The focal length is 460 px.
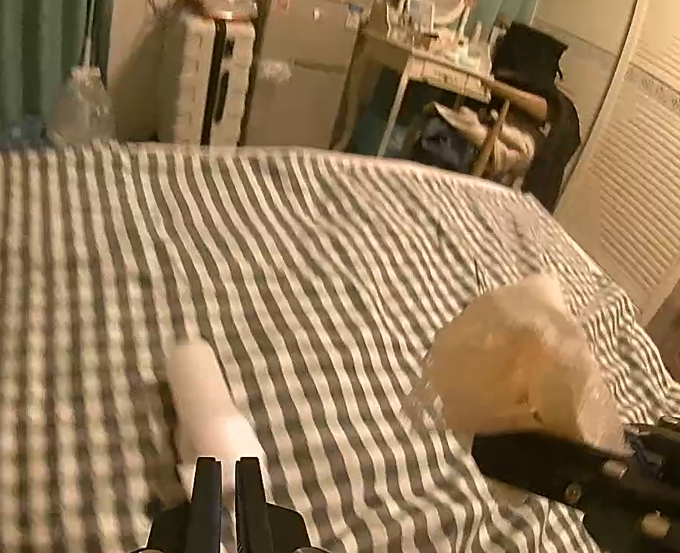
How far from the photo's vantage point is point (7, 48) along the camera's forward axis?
1.353m

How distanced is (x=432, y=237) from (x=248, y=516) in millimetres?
454

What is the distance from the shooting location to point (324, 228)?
0.452m

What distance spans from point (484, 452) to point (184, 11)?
1.769m

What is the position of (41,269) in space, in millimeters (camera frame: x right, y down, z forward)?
(-222, -13, 293)

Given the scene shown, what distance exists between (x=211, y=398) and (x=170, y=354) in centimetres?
6.5

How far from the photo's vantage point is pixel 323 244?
0.432 metres

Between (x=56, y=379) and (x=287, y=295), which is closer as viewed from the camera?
(x=56, y=379)

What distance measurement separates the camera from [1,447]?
0.189 meters

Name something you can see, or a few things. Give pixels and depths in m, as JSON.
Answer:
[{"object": "bed", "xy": [318, 261], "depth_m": 0.408}, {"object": "blurred white bottle", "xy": [206, 410], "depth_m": 0.226}]

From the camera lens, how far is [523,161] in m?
1.602

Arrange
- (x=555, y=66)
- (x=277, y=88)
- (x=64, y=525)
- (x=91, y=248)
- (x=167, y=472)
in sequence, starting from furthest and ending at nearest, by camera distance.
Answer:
1. (x=555, y=66)
2. (x=277, y=88)
3. (x=91, y=248)
4. (x=167, y=472)
5. (x=64, y=525)

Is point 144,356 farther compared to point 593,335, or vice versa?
point 593,335

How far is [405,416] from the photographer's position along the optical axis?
0.311 meters

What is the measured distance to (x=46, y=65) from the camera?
1.486 m

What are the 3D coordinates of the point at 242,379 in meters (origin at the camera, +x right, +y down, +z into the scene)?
(-0.062, 0.066, 0.286)

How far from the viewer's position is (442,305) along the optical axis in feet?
1.415

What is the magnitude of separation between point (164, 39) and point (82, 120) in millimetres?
553
